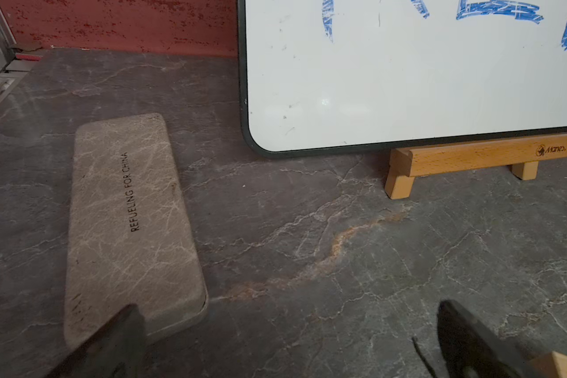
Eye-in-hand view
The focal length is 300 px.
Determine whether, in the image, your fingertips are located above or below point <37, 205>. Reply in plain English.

The fingertips appear below point <37, 205> in the image.

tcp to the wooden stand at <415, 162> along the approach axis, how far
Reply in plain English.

Looking down the gripper's axis, the fingertips are behind the wooden stand at <415, 162> by 13 cm.

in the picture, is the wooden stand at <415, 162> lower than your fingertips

No.

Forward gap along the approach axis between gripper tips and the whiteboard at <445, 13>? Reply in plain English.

To be level with the whiteboard at <445, 13>, the gripper must still advance 18 cm.

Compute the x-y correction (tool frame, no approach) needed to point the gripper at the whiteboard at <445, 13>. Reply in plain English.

Getting the TCP in line with the whiteboard at <445, 13> takes 11 cm right and 7 cm up.

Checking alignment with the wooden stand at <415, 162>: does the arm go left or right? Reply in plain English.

Measured against the claw, the wooden stand at <415, 162> lies right.

